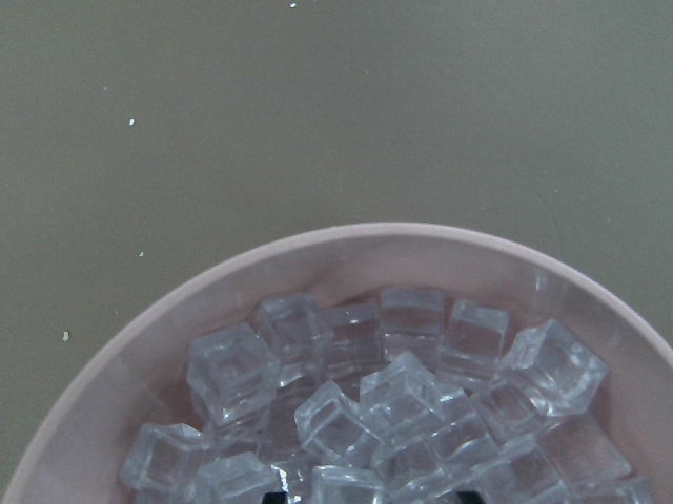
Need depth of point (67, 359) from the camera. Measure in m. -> 0.208 m
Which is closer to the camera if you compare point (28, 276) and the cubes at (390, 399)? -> The cubes at (390, 399)
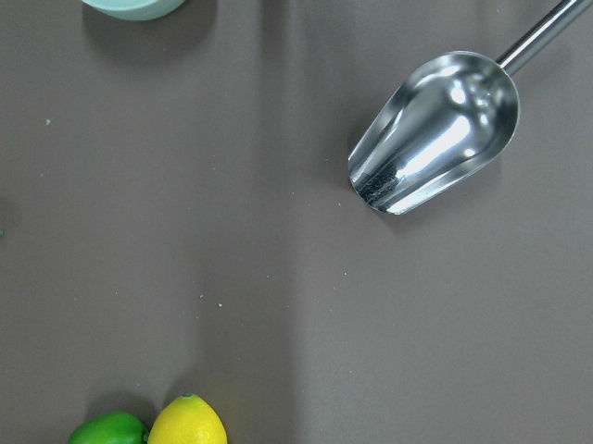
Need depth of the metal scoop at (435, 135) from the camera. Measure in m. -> 0.367 m
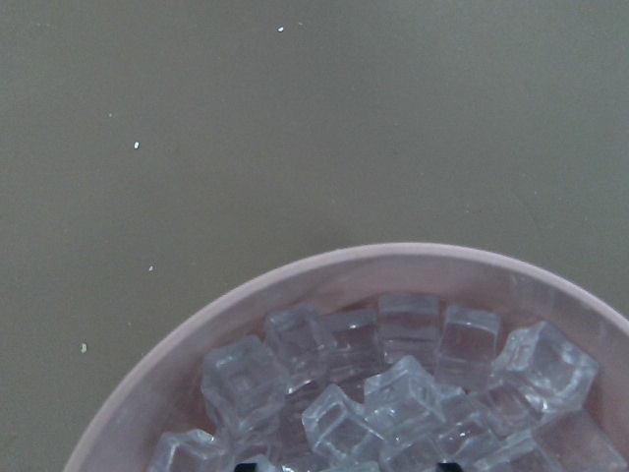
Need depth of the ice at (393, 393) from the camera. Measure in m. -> 0.171 m
